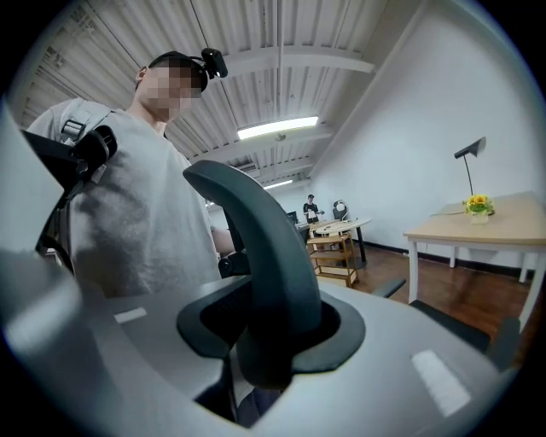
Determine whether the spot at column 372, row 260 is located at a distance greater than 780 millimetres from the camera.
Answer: Yes.
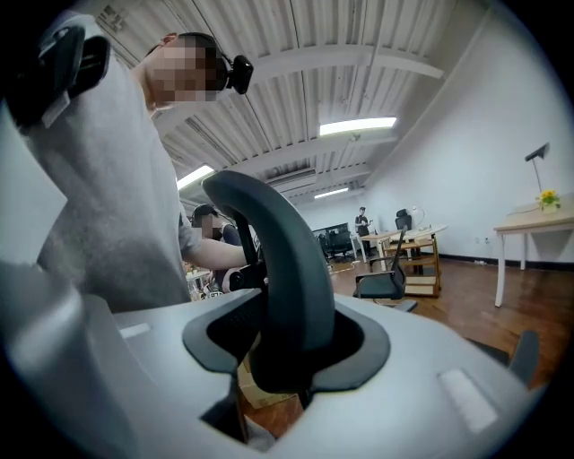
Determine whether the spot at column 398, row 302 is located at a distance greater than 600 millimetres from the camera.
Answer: Yes.
